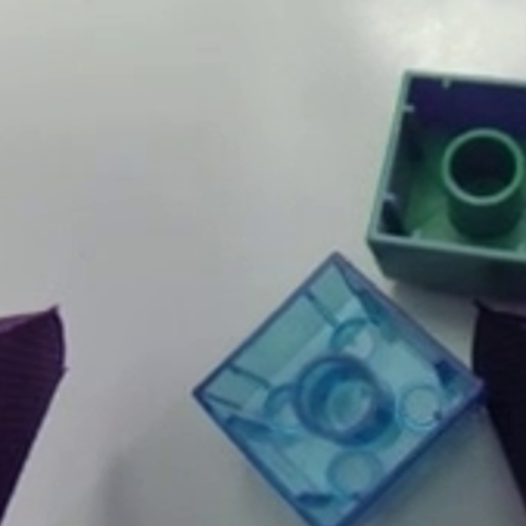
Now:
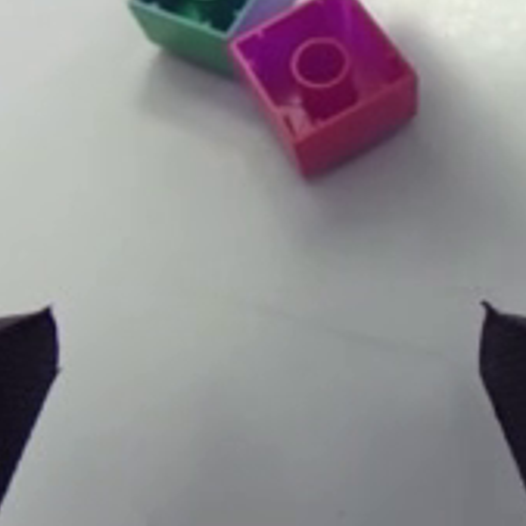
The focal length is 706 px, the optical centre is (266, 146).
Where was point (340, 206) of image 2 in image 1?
out of view
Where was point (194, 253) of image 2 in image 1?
out of view
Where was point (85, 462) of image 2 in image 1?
out of view
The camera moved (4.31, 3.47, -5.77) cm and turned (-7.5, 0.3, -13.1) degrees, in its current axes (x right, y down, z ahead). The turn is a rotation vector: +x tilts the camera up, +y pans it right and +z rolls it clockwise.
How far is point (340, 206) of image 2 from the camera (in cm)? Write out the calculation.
Match in image 1: out of view, so can't triangulate
Depth ~ 16.6 cm
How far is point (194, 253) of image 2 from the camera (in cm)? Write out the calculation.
Match in image 1: out of view, so can't triangulate
Depth ~ 16.8 cm
